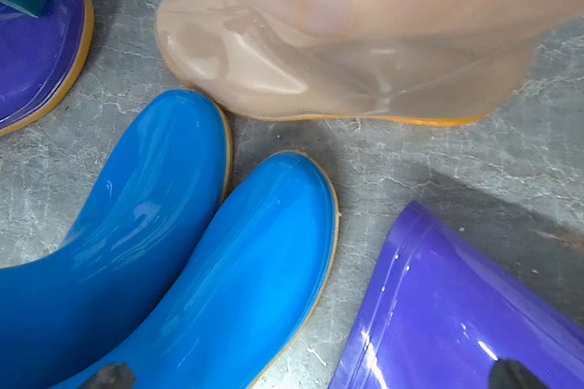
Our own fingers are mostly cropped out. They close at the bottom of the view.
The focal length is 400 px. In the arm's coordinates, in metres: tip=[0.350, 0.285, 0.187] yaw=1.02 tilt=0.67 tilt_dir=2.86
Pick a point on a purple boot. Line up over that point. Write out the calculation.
Purple boot: pixel (463, 355)
Spot straight below the gripper: (362, 295)
Offset right in the image ≈ 0.052 m
Offset up in the image ≈ -0.025 m
Image right, in the arm's axes = (cos(yaw), sin(yaw)) = (cos(1.02), sin(1.02)) = (0.523, 0.852)
Image up, in the arm's axes = (-sin(yaw), cos(yaw)) = (-0.852, 0.523)
Move = offset right * image right + offset up * image up = 0.052 * (0.523, 0.852) + (-0.025) * (-0.852, 0.523) = (0.048, 0.031) m
New position = tip + move = (0.350, 0.285) + (0.048, 0.031) = (0.398, 0.316) m
Distance to move = sqrt(0.048^2 + 0.031^2) = 0.057 m
Lined up already (within 0.02 m)? 0.057 >= 0.02, so no
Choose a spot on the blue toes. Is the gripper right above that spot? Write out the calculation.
Blue toes: pixel (223, 231)
Spot straight below the gripper: (362, 295)
Offset right in the image ≈ -0.084 m
Offset up in the image ≈ 0.033 m
Image right, in the arm's axes = (cos(yaw), sin(yaw)) = (cos(1.02), sin(1.02)) = (0.523, 0.852)
Image up, in the arm's axes = (-sin(yaw), cos(yaw)) = (-0.852, 0.523)
Move = offset right * image right + offset up * image up = -0.084 * (0.523, 0.852) + 0.033 * (-0.852, 0.523) = (-0.072, -0.054) m
New position = tip + move = (0.350, 0.285) + (-0.072, -0.054) = (0.278, 0.231) m
Distance to move = sqrt((-0.072)^2 + (-0.054)^2) = 0.090 m
Lined up (within 0.02 m)? 0.090 >= 0.02, so no
